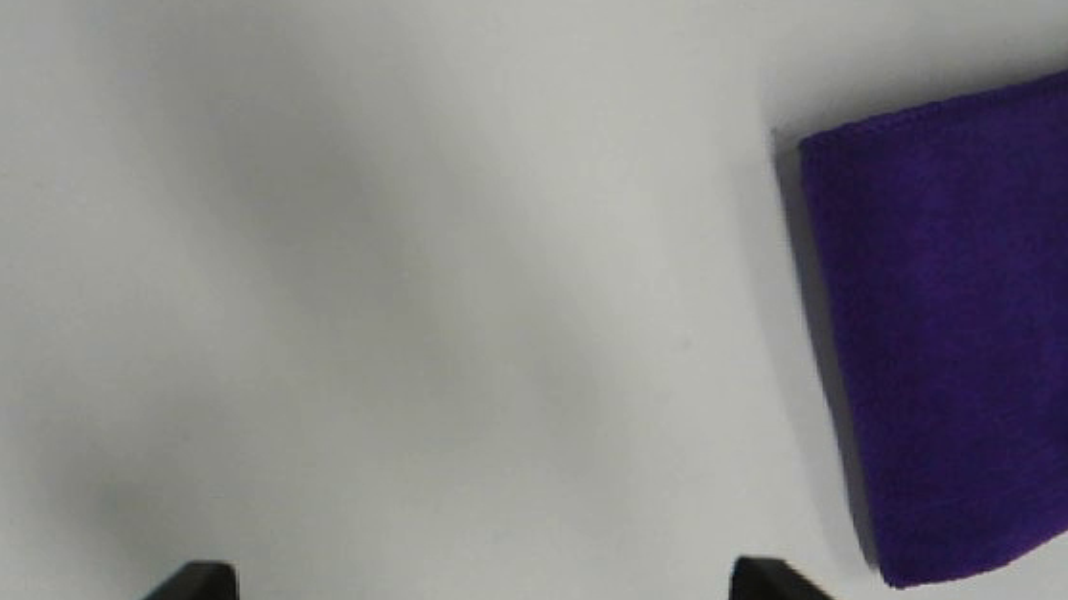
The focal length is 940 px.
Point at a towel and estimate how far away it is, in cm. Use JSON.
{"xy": [963, 326], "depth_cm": 26.7}
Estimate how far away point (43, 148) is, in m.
0.232
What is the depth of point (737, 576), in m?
0.117
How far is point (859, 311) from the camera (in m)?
0.260
